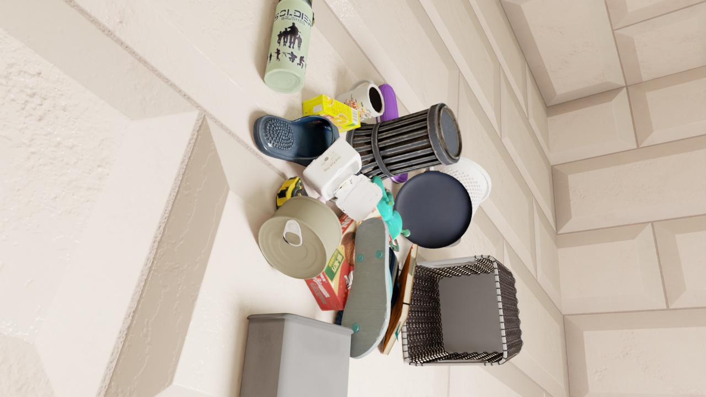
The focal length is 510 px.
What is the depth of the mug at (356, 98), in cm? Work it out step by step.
Opposite edges: (340, 101), (370, 80)
Physical span across the view ~ 8.7 cm
Span in the image = sqrt((370 - 340)**2 + (101 - 80)**2) = 37 px
Depth = focal length * physical span / span in the image = 510 * 8.7 / 37 = 119.9 cm
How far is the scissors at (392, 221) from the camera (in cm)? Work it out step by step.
Opposite edges: (392, 195), (394, 250)
Physical span across the view ~ 13.7 cm
Span in the image = sqrt((394 - 392)**2 + (250 - 195)**2) = 55 px
Depth = focal length * physical span / span in the image = 510 * 13.7 / 55 = 127.0 cm
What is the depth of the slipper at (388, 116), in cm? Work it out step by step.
Opposite edges: (383, 83), (399, 183)
Physical span across the view ~ 26.7 cm
Span in the image = sqrt((399 - 383)**2 + (183 - 83)**2) = 101 px
Depth = focal length * physical span / span in the image = 510 * 26.7 / 101 = 134.8 cm
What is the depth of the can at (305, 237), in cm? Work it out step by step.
Opposite edges: (322, 201), (276, 269)
Physical span across the view ~ 14.1 cm
Span in the image = sqrt((322 - 276)**2 + (269 - 201)**2) = 82 px
Depth = focal length * physical span / span in the image = 510 * 14.1 / 82 = 87.7 cm
